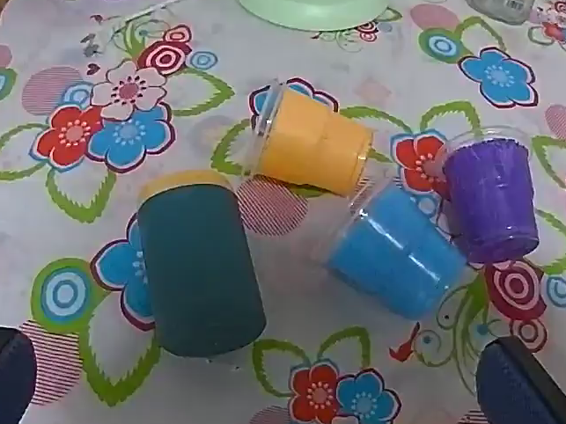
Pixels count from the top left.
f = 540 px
Which way does the orange cup located at (311, 142) slide in the picture if it's pulled toward the dark teal cup located at (201, 265), right or left? left
If the dark teal cup located at (201, 265) were pushed toward the left edge of the photo, would it get horizontally farther from the orange cup located at (311, 142)? yes
When the blue cup located at (394, 252) is dragged toward the photo's centre, which side of it trails, right or left? right
To bring the blue cup located at (394, 252) into the middle of the view after focusing on the purple cup located at (491, 194), should I tell the operator to pan right or left? left
